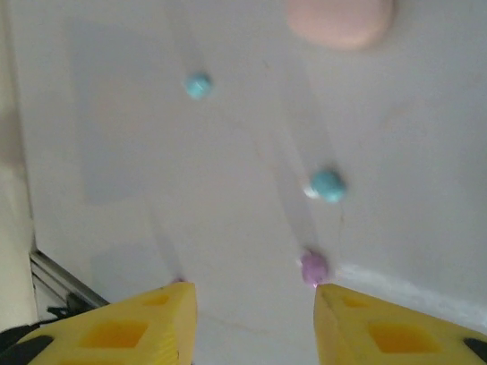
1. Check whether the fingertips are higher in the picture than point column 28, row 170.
No.
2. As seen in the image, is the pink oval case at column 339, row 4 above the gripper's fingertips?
Yes.
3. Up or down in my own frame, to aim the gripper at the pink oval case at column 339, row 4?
It's up.
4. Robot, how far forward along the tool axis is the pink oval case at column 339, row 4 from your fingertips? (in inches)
Close to 5.2 inches.
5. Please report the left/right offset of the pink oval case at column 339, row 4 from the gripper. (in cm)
Something like 4.3 centimeters right.
